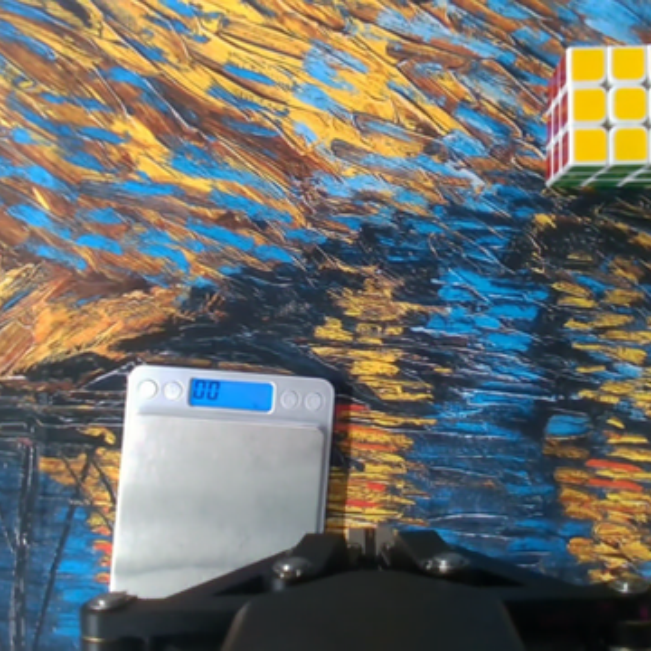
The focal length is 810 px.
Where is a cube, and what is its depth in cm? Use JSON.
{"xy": [619, 91], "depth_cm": 37.5}
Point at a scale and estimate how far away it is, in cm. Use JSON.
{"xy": [225, 431], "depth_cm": 41.2}
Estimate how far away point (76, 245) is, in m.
0.43
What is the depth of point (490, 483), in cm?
42.3
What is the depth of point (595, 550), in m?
0.42
